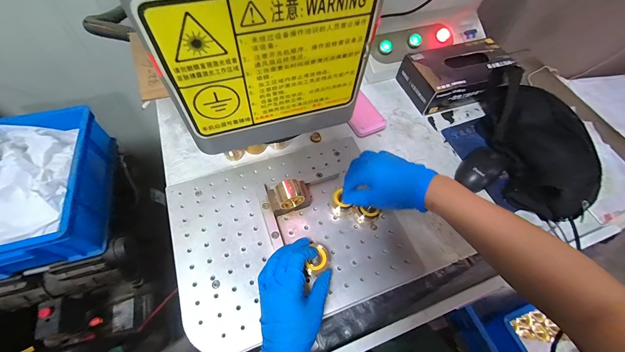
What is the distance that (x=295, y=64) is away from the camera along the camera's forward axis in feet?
0.398

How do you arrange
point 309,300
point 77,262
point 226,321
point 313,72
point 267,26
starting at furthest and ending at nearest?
1. point 77,262
2. point 226,321
3. point 309,300
4. point 313,72
5. point 267,26

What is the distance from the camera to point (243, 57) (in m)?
0.110

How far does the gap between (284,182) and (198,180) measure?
0.516 feet

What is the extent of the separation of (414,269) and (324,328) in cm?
16.4

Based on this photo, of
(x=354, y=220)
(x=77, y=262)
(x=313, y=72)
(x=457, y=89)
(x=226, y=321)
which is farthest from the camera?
(x=77, y=262)

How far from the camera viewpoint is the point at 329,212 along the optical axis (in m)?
0.439

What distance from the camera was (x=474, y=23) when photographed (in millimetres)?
632

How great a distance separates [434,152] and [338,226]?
0.825ft

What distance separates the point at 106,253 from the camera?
581mm

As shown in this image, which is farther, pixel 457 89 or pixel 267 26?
pixel 457 89

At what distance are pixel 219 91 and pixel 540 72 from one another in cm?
104.1

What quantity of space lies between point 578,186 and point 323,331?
18.19 inches

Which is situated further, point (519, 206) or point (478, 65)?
point (478, 65)

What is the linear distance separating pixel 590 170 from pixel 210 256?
63.1 cm

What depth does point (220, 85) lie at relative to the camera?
4.63 inches

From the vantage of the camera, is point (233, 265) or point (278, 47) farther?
point (233, 265)

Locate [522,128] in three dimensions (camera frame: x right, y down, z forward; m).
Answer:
(0.387, -0.088, 0.497)

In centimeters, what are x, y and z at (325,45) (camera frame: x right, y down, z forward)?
(0.6, -5.7, 11.8)

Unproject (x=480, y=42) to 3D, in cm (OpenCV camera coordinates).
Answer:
(37.5, -29.7, 60.2)

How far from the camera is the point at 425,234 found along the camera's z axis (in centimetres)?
43.4

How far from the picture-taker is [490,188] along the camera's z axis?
18.76 inches

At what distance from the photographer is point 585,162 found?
17.85 inches
